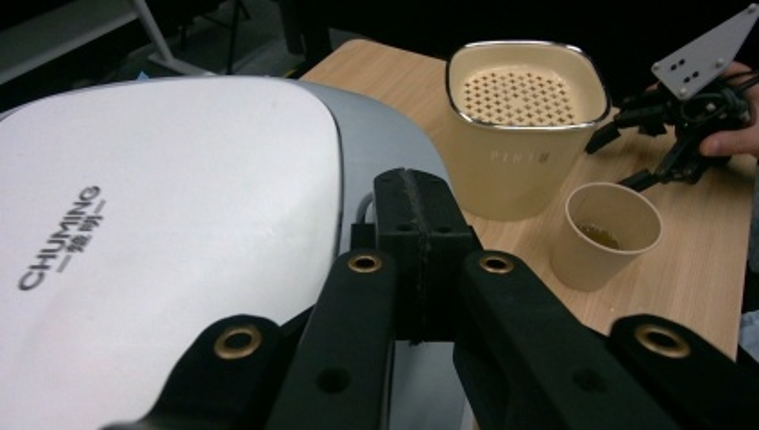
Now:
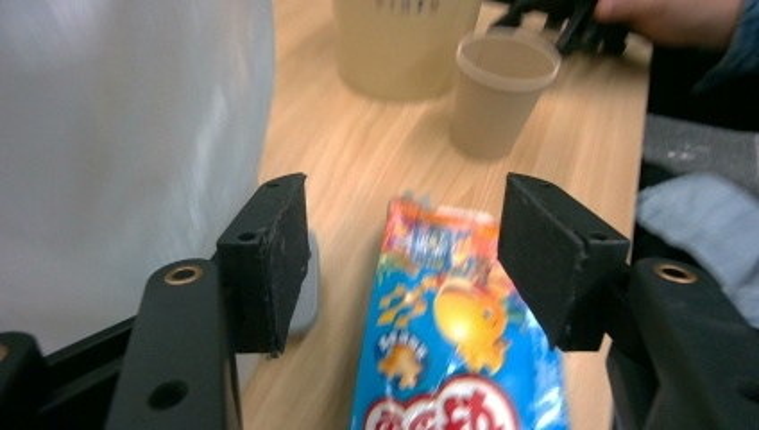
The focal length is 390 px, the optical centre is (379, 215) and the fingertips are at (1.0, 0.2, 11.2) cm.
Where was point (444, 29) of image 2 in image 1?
[546, 174]
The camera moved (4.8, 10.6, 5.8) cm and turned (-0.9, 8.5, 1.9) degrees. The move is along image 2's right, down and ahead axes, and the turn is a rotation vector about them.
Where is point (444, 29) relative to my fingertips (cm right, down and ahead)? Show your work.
Match in image 1: (546, 174)
Lens distortion: small
Without the rotation = (546, 174) rotated by (0.9, -8.5, -1.9) degrees = (480, 166)
Shift in y = 166 − 29 = 137 px
Pixels from centre = 166 − 215 = -49 px
Depth = (focal length × move down − pixels from centre × move ahead) ÷ shift = (390 × 10.6 − (-49) × 5.8) ÷ 137 = (4134 − (-284.2)) ÷ 137 = 4418.2 ÷ 137 = 32.2 cm
Right of the camera = (x − centre x) × depth ÷ focal length = (444 − 379) × 32.2 ÷ 390 = 5.4 cm
Down from the camera = (y − centre y) × depth ÷ focal length = (29 − 215) × 32.2 ÷ 390 = -15.4 cm
From the fingertips = (right, down, depth) − fingertips = (5.4, -15.4, 32.2) − (1.0, 0.2, 11.2) = (4.4, -15.6, 21.0) cm
Between the fingers? no
